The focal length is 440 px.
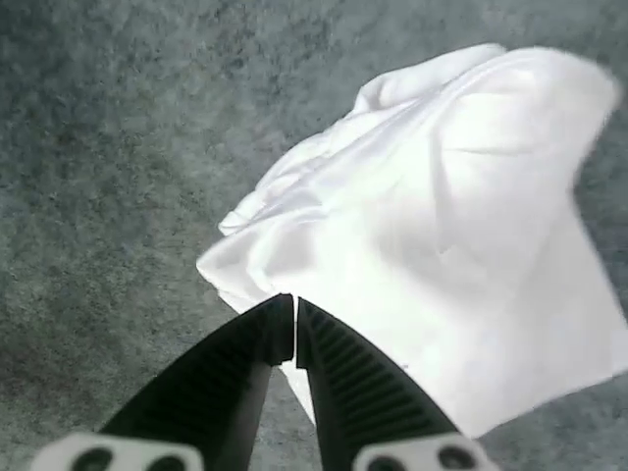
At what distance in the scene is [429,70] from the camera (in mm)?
170

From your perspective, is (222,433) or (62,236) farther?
(62,236)

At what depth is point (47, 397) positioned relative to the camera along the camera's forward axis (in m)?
0.221

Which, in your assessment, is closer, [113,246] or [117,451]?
[117,451]

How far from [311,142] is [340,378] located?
0.344 feet

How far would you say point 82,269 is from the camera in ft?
0.653

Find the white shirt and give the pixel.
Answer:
(443, 226)

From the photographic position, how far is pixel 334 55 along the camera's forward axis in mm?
170

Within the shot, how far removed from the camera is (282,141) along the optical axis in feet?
0.592

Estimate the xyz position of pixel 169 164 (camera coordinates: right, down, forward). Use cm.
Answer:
(-6.4, -3.0, 18.4)

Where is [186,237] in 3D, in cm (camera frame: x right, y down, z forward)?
(-6.0, 0.1, 19.5)

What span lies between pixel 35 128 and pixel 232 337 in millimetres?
134

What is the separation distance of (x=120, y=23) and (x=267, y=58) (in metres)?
0.055

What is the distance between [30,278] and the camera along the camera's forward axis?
20.0 cm

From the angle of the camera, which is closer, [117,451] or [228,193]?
[117,451]

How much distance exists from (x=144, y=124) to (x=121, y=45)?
0.029m

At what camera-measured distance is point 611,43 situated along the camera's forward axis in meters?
0.171

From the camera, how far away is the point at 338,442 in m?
0.081
